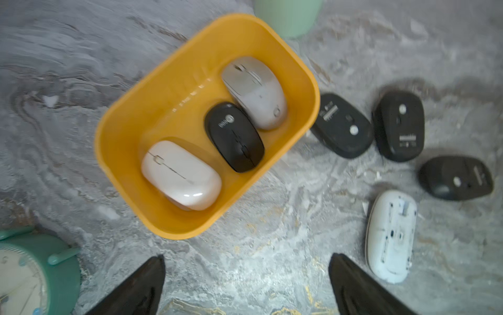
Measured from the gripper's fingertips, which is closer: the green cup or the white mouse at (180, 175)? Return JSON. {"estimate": "white mouse"}
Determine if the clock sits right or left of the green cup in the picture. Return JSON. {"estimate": "left"}
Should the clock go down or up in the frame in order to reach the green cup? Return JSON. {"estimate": "up"}
